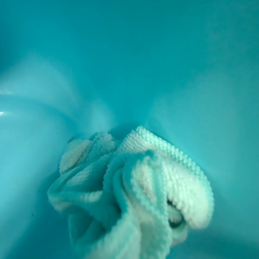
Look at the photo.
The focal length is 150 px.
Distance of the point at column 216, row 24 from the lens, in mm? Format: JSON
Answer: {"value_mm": 50}
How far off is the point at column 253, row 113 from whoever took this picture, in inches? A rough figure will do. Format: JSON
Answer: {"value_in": 2}
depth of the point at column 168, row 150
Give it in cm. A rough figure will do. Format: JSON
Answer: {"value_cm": 7}
